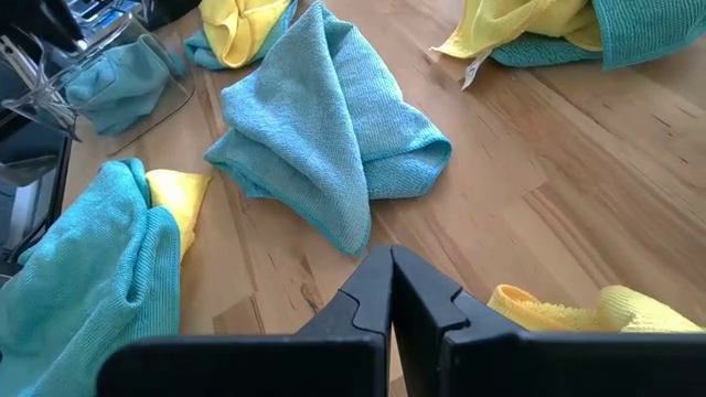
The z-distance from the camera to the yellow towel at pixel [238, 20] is 0.444 meters.
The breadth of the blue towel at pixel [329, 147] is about 0.134 meters.
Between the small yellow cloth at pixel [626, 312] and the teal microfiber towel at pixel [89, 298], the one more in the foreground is the small yellow cloth.
